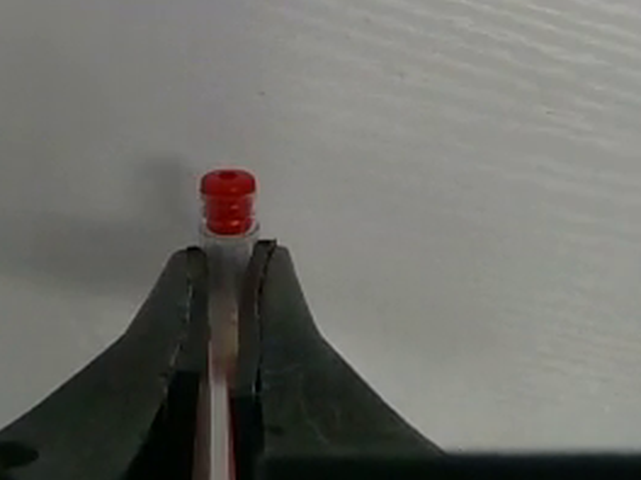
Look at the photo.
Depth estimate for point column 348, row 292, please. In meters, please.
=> 0.175 meters
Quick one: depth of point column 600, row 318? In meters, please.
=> 0.182 meters
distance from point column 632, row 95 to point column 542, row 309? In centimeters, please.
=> 4.2 centimeters
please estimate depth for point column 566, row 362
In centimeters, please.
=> 18.4 centimeters
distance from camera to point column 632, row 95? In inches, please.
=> 6.6 inches
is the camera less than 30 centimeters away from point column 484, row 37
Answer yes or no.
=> Yes
